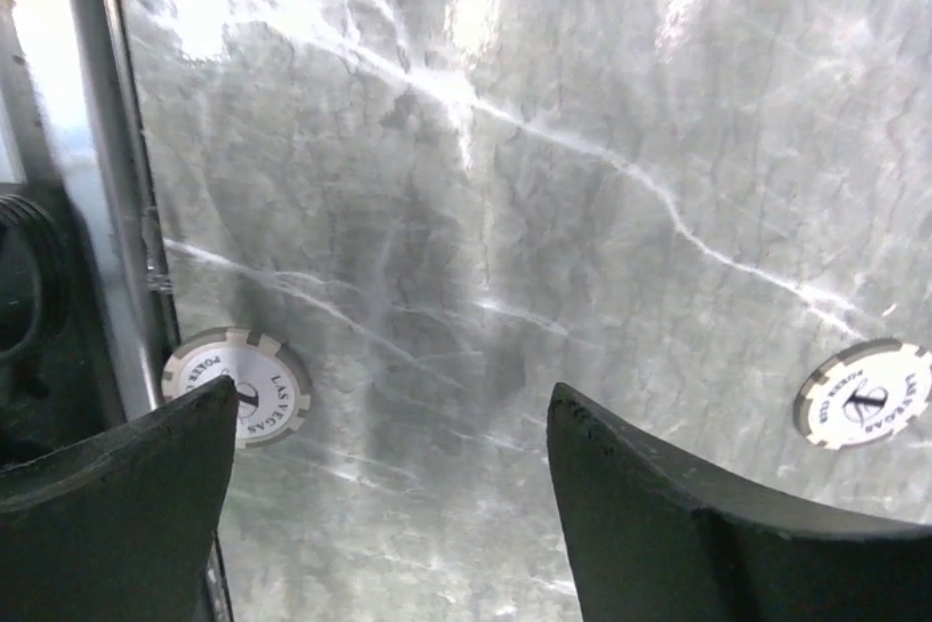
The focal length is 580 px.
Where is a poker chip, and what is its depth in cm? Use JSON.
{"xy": [241, 353], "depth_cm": 15.5}
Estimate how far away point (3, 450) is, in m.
0.154
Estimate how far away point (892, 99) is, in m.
0.128
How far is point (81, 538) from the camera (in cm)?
7.7
